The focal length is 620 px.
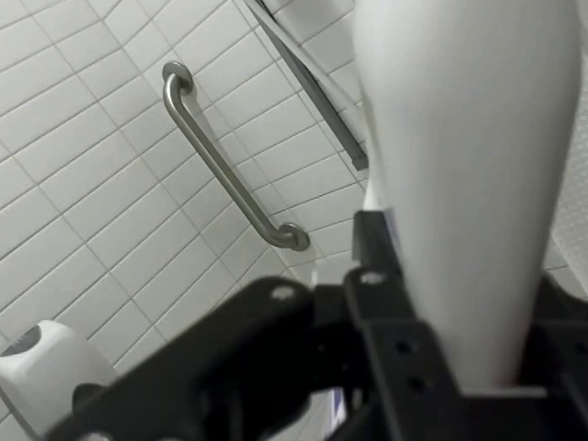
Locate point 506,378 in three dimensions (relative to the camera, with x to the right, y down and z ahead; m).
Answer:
(0.042, 0.031, 0.122)

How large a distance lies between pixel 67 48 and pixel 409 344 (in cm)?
130.2

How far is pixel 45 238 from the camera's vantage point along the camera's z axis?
1154 millimetres

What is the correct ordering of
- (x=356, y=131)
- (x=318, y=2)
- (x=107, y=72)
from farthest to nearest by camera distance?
1. (x=107, y=72)
2. (x=356, y=131)
3. (x=318, y=2)

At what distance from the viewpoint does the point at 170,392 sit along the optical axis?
0.095 m

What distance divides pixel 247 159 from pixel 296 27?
0.383 meters

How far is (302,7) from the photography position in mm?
1062

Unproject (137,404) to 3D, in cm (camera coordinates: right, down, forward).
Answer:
(-2.3, 2.7, 9.2)

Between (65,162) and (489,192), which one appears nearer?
(489,192)

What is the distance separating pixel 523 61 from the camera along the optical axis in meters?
0.101

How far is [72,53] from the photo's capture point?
125.5cm

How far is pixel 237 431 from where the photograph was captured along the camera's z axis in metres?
0.112

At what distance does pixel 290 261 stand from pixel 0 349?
69.0 centimetres

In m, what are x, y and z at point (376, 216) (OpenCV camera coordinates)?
(0.021, -0.001, 0.161)

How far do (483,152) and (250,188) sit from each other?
4.455ft

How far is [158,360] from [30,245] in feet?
3.698

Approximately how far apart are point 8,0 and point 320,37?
0.613 meters

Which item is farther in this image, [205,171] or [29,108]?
[205,171]

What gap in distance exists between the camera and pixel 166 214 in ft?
4.445

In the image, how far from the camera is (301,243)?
146.1 centimetres

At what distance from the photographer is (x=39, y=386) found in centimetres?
103.0

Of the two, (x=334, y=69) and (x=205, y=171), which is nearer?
(x=334, y=69)

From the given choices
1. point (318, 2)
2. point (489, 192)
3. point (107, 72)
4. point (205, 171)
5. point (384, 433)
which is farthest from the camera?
point (205, 171)
